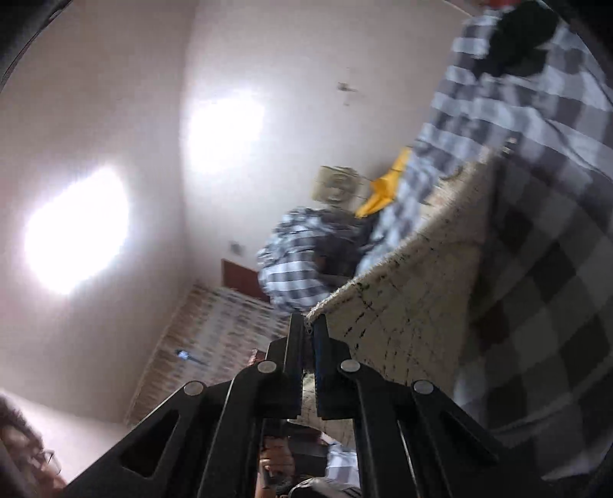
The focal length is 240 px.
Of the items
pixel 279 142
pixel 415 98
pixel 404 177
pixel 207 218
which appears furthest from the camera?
pixel 207 218

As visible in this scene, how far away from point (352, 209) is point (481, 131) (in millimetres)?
1757

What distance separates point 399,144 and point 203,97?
199.0 cm

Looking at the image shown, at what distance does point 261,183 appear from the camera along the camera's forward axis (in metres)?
2.38

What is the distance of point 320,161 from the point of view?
2.08 metres

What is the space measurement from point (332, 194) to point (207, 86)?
5.668ft

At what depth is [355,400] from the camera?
0.198 feet

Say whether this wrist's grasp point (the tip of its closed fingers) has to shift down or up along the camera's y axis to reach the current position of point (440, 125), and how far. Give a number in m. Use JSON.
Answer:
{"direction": "up", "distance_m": 0.519}

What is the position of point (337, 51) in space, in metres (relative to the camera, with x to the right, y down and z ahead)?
(0.260, -1.657, 1.397)

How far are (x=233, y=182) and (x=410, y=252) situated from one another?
8.501 ft

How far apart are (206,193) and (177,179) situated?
1.520 ft

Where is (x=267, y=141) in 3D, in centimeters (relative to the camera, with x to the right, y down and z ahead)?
(-37.3, -107.8, 207.7)

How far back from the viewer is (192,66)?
1.67 m

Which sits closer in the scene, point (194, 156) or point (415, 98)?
point (415, 98)

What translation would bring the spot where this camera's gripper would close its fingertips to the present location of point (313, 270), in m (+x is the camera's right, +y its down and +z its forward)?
(0.056, 0.096, 1.750)

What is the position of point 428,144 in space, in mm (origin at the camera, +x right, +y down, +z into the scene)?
(465, -414, 742)

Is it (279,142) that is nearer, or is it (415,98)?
(415,98)

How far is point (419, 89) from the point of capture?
141.5cm

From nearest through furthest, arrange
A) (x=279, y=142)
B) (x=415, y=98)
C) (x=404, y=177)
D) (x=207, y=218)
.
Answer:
(x=404, y=177) → (x=415, y=98) → (x=279, y=142) → (x=207, y=218)

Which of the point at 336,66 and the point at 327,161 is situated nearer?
the point at 336,66

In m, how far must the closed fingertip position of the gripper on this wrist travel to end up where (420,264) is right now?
0.08

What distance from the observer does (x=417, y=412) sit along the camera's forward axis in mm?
53

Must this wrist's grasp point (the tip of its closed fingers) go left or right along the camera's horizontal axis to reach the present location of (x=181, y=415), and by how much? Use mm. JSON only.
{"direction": "left", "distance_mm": 36}

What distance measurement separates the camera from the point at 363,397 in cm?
5.7

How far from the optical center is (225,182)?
247.8 cm

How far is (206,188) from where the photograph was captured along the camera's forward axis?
259.4cm

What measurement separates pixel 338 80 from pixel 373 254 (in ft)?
5.00
